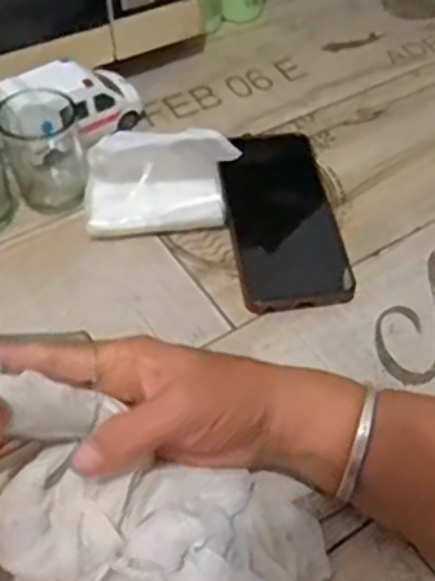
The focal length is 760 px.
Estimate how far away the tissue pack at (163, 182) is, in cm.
53.8
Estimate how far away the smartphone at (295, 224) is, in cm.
55.5
